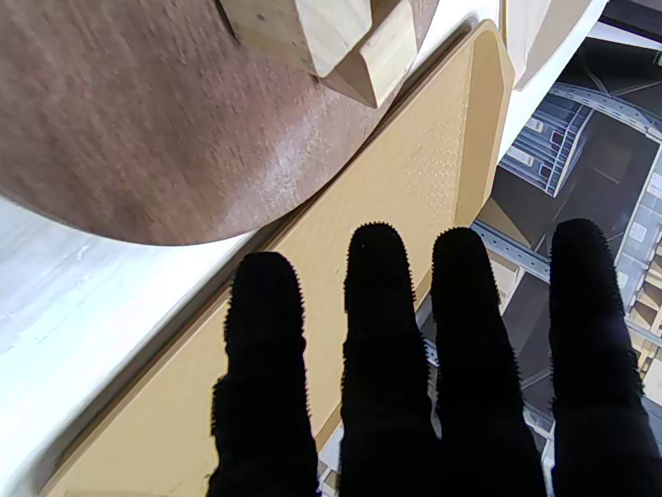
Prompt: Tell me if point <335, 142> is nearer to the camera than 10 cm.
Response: no

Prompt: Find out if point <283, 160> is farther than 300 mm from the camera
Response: no

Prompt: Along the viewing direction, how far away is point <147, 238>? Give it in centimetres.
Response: 14.5 cm

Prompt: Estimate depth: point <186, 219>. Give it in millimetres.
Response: 153 mm

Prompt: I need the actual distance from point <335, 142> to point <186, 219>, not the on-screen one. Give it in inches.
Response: 3.0 in

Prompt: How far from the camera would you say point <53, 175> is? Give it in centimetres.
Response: 11.5 cm

